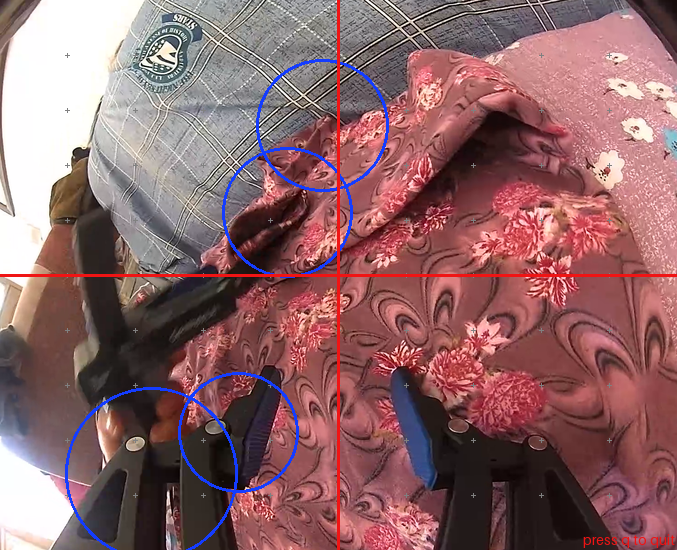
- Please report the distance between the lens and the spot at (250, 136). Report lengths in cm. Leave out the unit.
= 34.8
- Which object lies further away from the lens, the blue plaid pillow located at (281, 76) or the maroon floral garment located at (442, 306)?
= blue plaid pillow
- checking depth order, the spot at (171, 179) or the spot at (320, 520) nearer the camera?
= spot at (320, 520)
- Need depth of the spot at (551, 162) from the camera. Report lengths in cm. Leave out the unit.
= 8.9
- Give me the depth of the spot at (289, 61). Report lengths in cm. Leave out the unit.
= 26.3
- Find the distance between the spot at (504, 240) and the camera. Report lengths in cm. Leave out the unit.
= 9.9
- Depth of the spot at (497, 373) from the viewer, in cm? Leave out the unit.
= 8.2
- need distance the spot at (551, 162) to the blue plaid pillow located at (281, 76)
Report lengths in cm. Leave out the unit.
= 31.4
